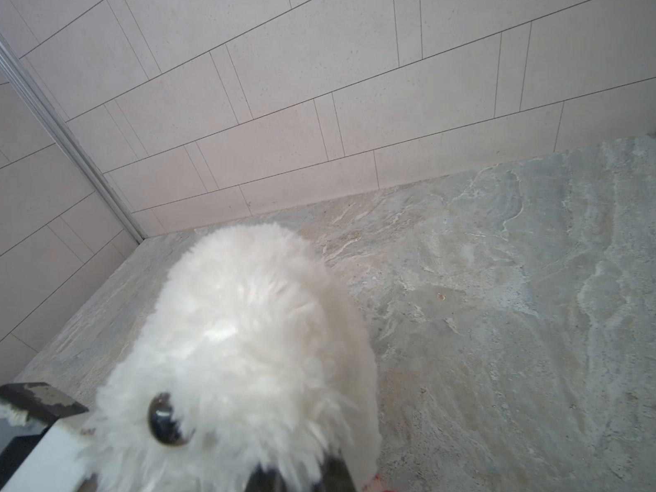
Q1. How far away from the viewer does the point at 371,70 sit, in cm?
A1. 53.5 centimeters.

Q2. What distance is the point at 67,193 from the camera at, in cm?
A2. 65.7 centimeters.

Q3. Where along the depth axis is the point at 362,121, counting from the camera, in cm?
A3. 58.5 centimeters.

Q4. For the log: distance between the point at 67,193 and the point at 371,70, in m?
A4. 0.781 meters.

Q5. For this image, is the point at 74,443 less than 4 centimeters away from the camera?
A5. No.

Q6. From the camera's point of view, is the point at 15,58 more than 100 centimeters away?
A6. No.

